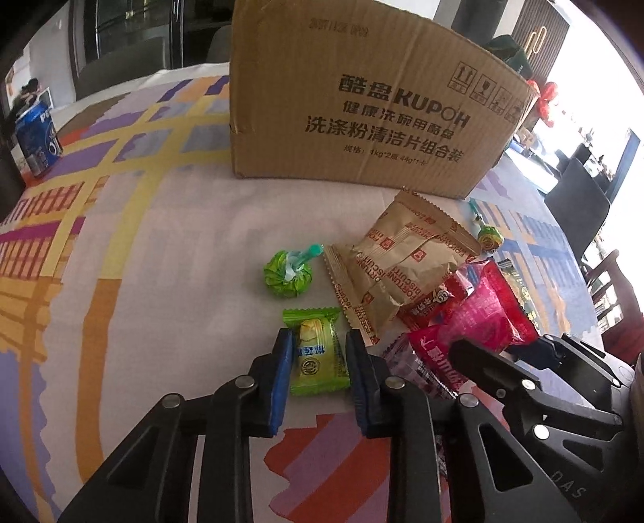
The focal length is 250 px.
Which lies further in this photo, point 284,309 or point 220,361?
point 284,309

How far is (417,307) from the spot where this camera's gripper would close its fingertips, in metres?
0.058

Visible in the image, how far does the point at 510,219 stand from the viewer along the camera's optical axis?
0.770 feet

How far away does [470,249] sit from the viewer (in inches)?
4.36

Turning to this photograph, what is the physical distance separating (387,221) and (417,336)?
0.066 m

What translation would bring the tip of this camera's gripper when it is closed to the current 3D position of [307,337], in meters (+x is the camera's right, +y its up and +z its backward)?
(-0.005, 0.005, 0.017)

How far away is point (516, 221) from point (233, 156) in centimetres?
32.3

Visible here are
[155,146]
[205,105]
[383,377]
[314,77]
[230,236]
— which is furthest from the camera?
[205,105]

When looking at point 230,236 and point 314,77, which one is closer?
point 314,77

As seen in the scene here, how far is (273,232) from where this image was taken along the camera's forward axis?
15.7 centimetres

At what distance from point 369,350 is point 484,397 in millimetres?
93

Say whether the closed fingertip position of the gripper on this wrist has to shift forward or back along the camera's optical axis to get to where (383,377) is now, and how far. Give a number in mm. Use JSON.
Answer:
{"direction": "back", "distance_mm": 50}

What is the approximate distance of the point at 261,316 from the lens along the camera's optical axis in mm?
128

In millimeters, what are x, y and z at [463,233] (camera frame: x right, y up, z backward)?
(77, 21, -114)

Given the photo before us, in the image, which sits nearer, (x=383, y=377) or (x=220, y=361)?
(x=383, y=377)

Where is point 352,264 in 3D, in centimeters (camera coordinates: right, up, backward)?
(1.8, 0.5, -13.0)

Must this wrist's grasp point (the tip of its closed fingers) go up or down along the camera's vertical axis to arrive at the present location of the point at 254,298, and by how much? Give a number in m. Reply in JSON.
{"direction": "up", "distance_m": 0.021}

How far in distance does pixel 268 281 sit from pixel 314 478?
0.106 m

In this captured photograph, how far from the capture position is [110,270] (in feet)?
0.399

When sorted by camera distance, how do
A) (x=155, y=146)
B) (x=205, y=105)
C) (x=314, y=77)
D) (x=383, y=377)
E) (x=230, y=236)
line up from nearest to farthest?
(x=383, y=377)
(x=314, y=77)
(x=230, y=236)
(x=155, y=146)
(x=205, y=105)

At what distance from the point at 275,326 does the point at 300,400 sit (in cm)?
4.0

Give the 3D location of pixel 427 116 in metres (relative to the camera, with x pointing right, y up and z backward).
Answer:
(0.076, 0.110, -0.135)

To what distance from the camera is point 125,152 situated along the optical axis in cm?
18.3

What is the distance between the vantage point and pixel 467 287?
0.469 ft

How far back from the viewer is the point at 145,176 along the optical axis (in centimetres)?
16.8

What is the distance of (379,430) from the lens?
6.1 cm

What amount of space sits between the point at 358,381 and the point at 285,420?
5.0 centimetres
